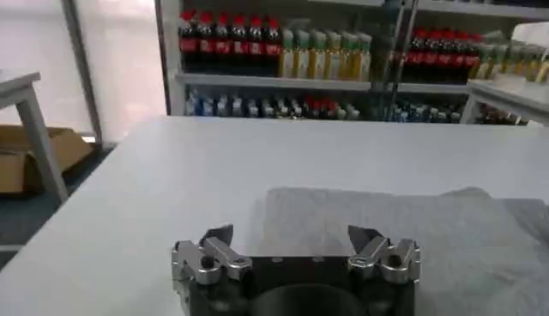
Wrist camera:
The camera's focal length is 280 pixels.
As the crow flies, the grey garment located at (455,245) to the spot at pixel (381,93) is 109.1 cm.
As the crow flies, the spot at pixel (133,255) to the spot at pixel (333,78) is 122.7 cm.
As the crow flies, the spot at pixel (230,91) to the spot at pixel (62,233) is 128.5 cm.
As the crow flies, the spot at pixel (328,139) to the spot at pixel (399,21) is 89.7 cm.
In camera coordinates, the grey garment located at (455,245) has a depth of 28.7 cm.
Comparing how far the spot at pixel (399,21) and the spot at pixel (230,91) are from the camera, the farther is the spot at pixel (230,91).
